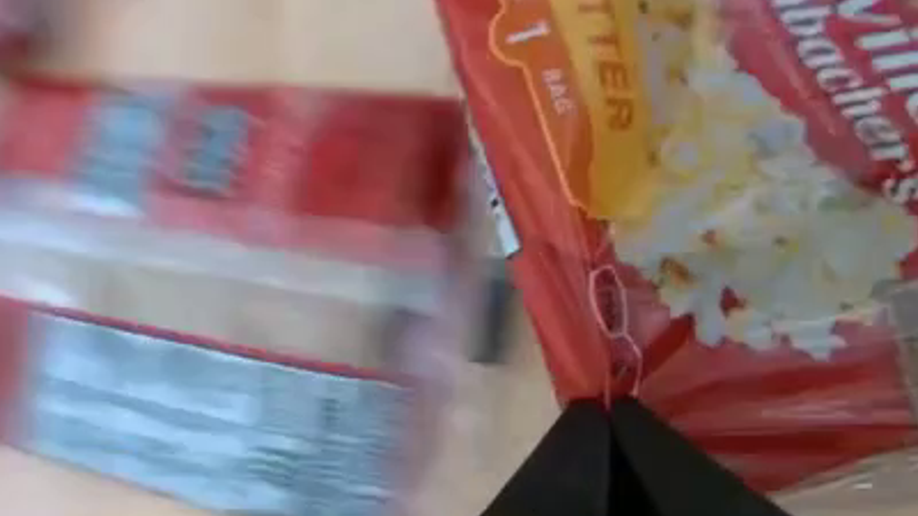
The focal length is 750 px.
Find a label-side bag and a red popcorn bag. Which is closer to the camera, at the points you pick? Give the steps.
Label-side bag: at (198, 260), depth: about 18.7 cm
Red popcorn bag: at (813, 262), depth: about 12.3 cm
Compare the depths: 12.3 < 18.7
Answer: red popcorn bag
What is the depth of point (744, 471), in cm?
12.0
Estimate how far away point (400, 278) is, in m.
0.17
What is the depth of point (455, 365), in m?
0.16
